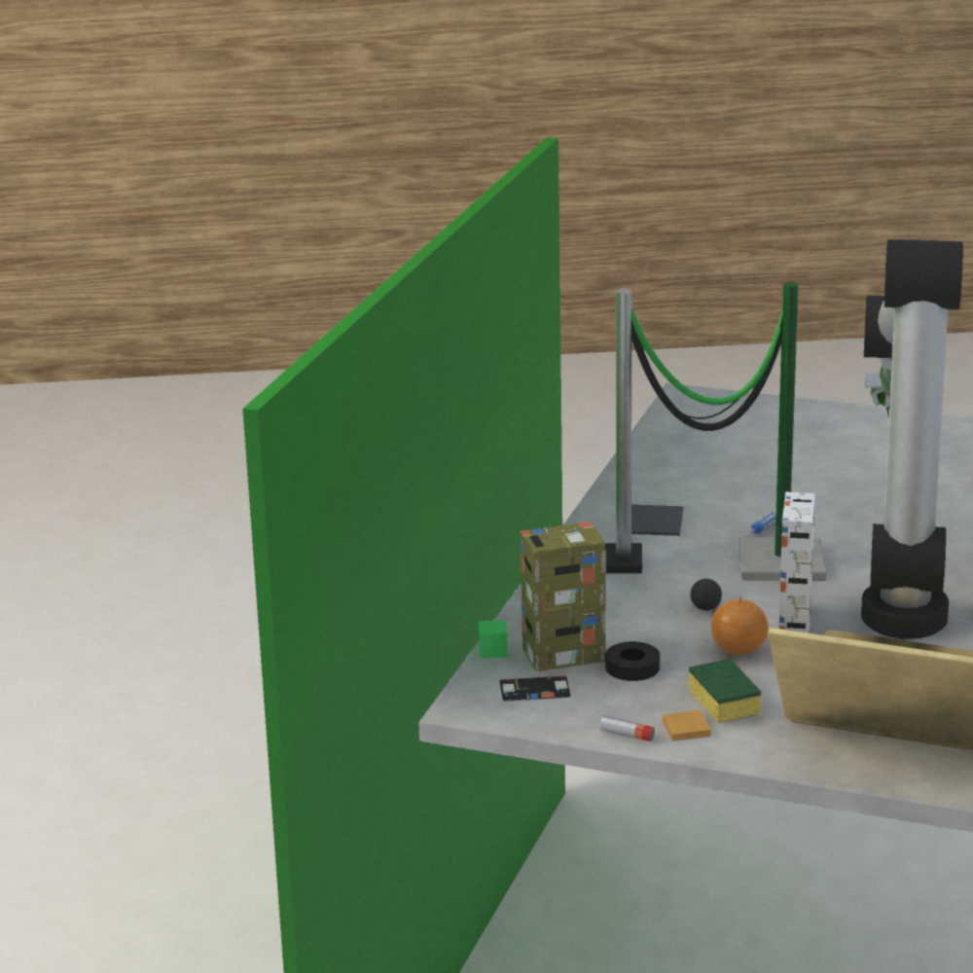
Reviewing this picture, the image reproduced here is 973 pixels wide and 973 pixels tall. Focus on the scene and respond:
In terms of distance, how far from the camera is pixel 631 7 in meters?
5.873

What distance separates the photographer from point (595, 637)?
300.4 centimetres

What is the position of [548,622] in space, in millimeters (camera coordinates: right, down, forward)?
(78, 172, 2977)

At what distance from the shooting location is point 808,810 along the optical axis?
4215 mm

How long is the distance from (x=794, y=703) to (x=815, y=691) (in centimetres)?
5.1

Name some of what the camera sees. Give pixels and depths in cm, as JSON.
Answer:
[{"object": "screwdriver", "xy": [762, 523], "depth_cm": 334.5}]

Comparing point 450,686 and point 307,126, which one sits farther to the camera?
point 307,126

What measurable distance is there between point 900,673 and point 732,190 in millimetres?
3543

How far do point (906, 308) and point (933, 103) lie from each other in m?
3.253

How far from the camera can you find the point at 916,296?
9.614ft

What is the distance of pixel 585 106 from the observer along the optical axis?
5.970 m

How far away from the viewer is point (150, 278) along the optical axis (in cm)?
606.0

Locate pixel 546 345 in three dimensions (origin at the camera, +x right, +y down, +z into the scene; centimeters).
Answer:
(9.8, -23.0, 384.2)

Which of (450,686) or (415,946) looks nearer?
(450,686)

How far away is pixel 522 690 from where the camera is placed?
295.9 cm

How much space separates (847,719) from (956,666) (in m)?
0.223

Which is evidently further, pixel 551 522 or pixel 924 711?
pixel 551 522

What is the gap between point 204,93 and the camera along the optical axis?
5.870 meters
